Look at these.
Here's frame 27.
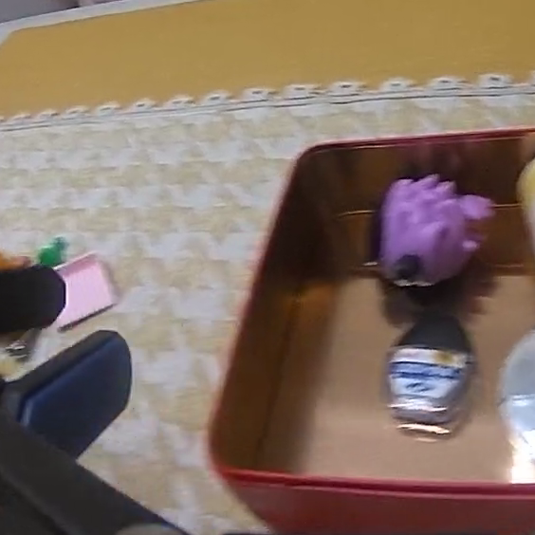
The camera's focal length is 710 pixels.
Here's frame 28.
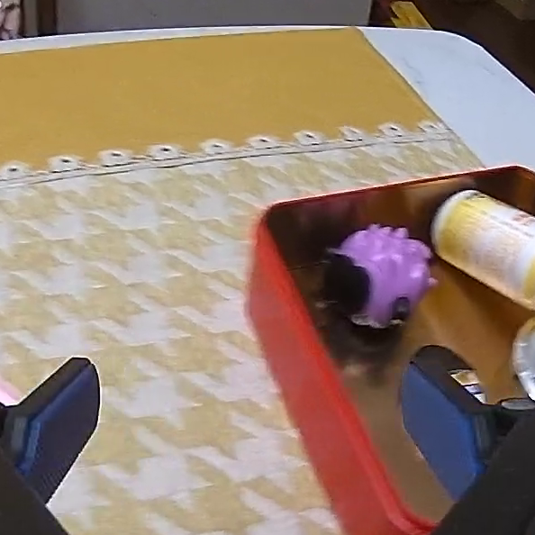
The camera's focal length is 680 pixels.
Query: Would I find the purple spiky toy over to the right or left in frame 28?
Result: right
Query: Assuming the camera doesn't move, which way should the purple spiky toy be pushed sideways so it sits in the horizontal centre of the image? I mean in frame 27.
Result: left
